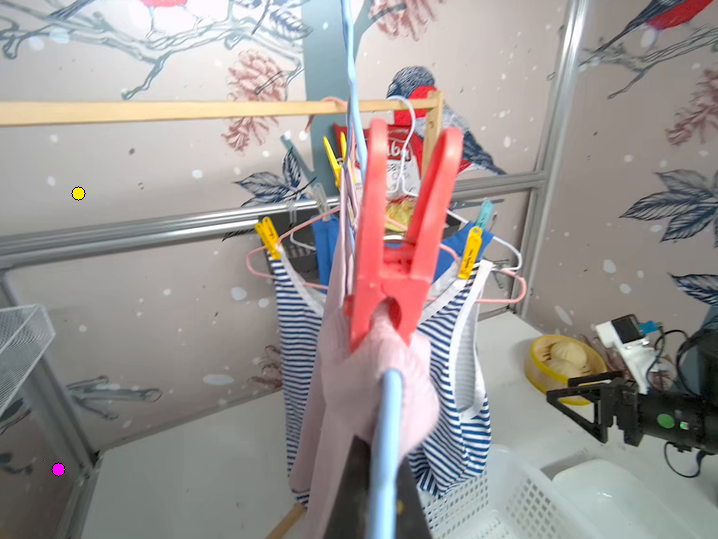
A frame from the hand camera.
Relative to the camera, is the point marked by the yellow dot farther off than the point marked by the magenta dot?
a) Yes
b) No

b

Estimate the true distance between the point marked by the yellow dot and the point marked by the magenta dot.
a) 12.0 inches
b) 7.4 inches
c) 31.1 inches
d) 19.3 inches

d

